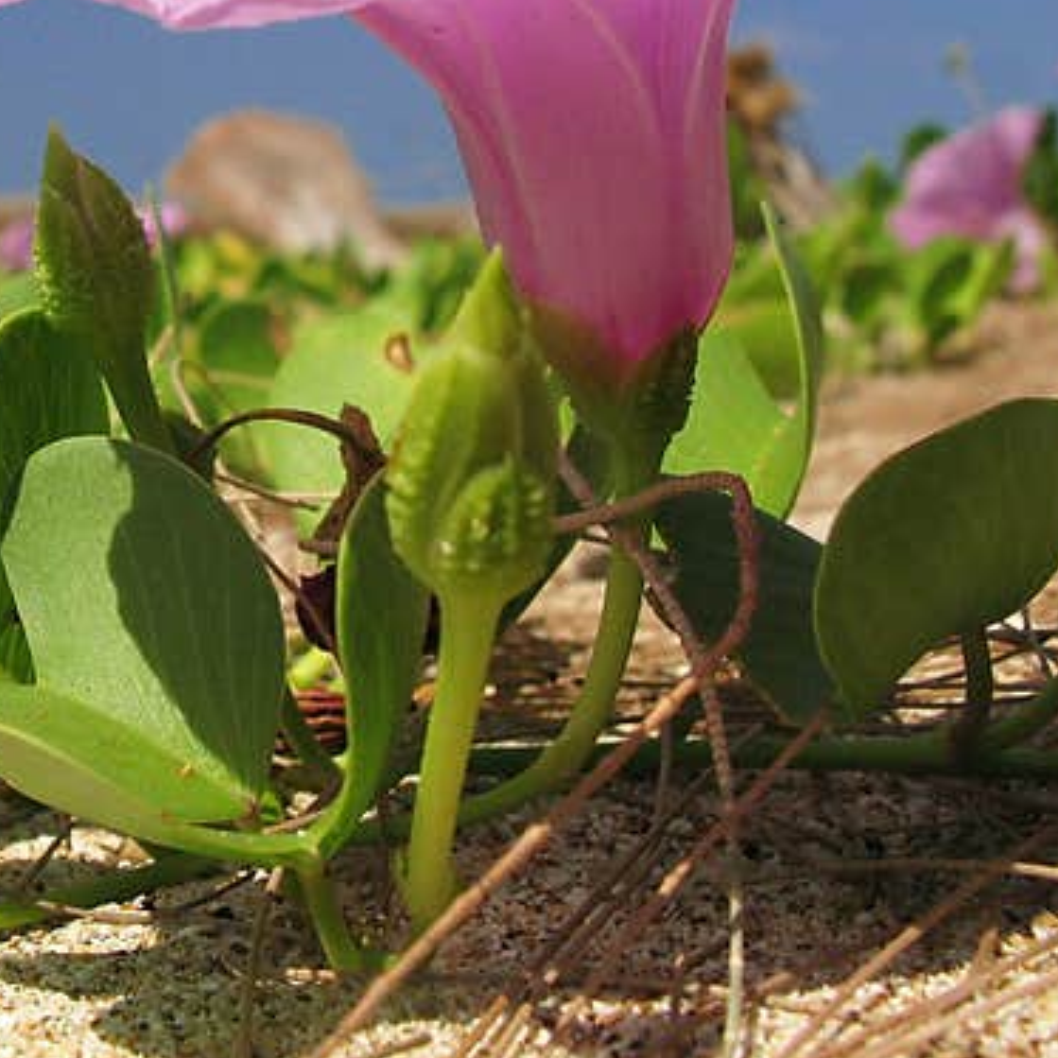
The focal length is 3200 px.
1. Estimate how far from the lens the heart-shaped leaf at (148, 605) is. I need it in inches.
6.1
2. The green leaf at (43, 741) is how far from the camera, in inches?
5.7
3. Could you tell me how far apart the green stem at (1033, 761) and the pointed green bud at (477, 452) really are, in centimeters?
5.2
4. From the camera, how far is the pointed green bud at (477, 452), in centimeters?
13.6
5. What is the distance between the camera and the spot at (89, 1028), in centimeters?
15.8
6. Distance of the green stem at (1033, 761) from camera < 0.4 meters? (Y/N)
Y
